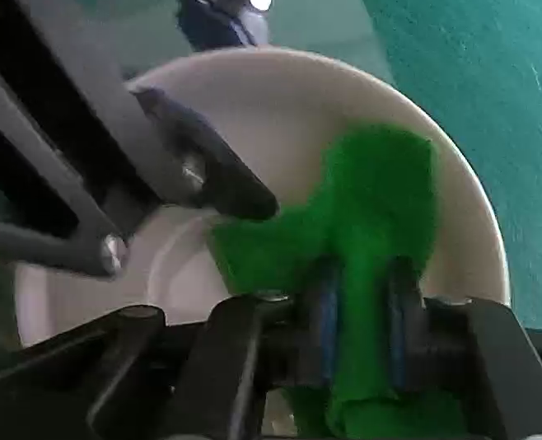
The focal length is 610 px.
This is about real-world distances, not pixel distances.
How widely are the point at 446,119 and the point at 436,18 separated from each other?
0.042 m

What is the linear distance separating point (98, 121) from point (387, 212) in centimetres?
7.7

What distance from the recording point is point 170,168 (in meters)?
0.108

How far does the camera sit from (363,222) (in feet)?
0.475

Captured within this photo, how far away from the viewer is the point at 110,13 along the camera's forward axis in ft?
0.635

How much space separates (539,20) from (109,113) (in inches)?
8.12

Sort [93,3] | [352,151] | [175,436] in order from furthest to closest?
1. [93,3]
2. [352,151]
3. [175,436]

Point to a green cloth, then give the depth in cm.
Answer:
[373,194], 14.6 cm

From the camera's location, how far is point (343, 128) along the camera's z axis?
0.495 feet

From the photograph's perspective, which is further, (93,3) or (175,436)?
(93,3)

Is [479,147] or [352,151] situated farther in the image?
[479,147]

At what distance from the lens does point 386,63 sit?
0.689ft

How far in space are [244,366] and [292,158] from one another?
87mm

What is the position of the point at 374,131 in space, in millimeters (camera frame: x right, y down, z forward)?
(25, -21, 147)

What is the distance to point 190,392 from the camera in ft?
0.235

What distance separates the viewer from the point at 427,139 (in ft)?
0.459

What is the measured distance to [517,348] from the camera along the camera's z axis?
8.0 centimetres

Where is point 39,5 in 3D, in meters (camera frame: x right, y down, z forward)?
(-0.030, -0.026, 0.071)
